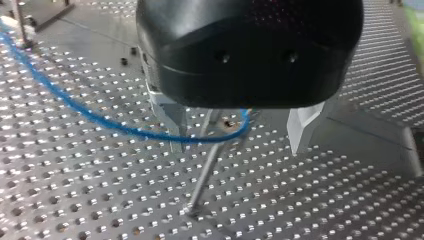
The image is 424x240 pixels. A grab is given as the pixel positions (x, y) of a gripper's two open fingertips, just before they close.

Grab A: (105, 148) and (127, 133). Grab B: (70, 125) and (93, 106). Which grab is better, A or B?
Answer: B

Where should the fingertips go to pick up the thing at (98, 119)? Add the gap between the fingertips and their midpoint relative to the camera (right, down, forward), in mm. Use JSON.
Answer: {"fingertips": [[56, 112], [79, 99]], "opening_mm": 30, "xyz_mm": [-165, -27, 342]}

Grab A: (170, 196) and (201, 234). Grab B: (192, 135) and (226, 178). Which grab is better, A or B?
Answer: B

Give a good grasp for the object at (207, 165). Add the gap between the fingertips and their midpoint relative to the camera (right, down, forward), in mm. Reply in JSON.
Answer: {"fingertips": [[199, 131], [224, 182]], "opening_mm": 50, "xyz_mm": [-4, 21, 238]}

